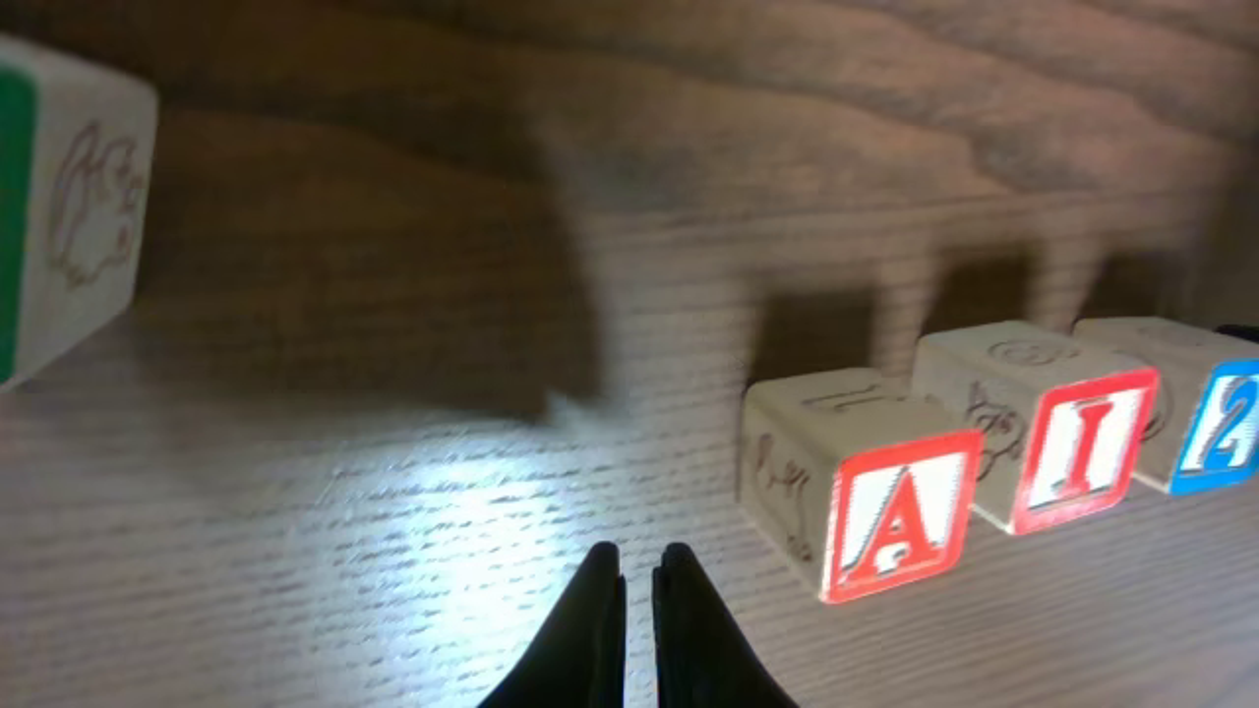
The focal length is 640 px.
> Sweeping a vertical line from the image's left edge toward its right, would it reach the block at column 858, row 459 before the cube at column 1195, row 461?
Yes
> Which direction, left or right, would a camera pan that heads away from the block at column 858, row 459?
Left
